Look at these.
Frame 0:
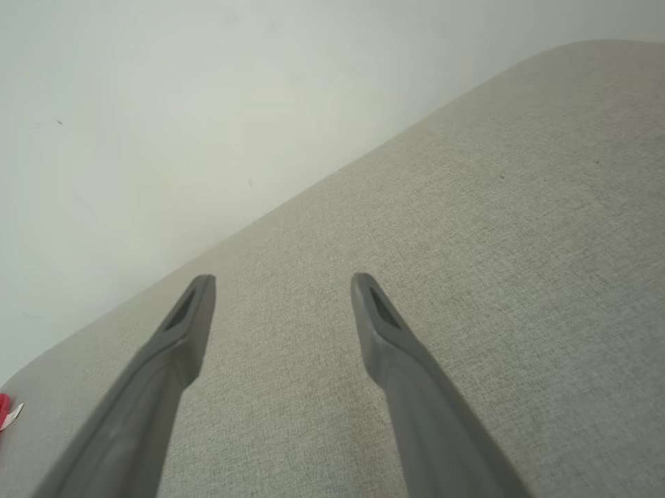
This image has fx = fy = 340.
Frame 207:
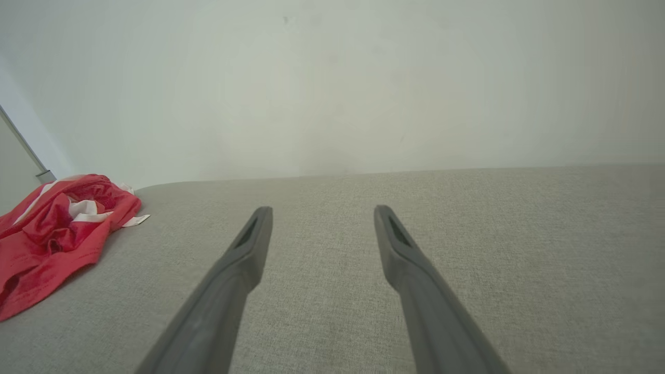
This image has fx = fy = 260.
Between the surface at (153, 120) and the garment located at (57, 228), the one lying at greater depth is the surface at (153, 120).
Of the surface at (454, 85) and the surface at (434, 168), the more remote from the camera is the surface at (434, 168).
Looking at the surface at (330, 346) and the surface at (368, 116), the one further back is the surface at (368, 116).
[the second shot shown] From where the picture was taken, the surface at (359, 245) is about 0.23m away.
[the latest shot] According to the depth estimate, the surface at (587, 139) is 0.39m from the camera.
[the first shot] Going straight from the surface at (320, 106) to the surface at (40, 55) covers 0.39m.
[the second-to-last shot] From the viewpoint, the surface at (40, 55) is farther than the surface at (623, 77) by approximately 0.12m.
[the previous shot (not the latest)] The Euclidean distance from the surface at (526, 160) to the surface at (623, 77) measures 0.12m.
